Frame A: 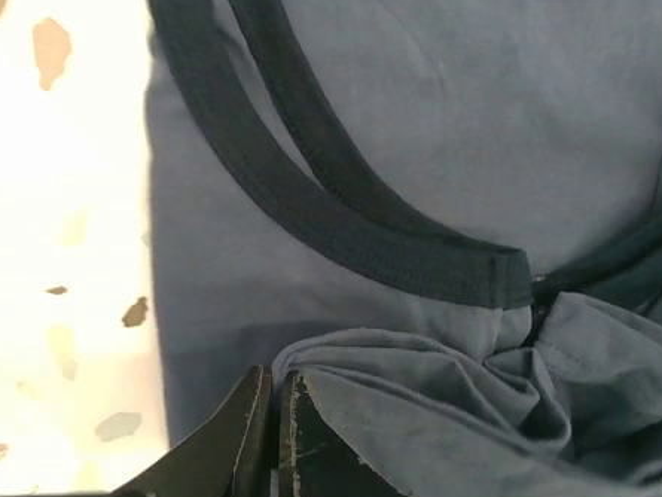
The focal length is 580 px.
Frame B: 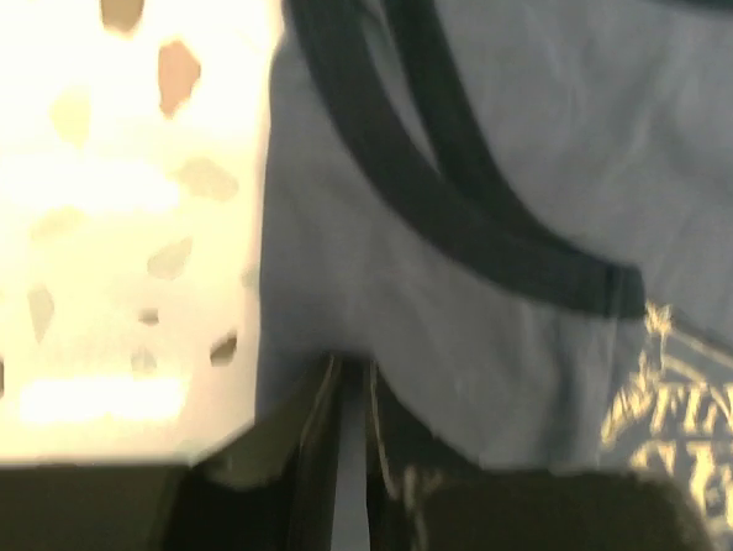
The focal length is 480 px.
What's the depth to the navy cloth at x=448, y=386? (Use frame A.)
Approximately 19.1 cm.
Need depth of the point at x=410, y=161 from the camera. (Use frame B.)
Approximately 14.6 cm.
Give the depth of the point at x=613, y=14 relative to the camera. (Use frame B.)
Estimated at 15.4 cm.
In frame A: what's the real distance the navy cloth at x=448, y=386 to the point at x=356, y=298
Approximately 4.3 cm.
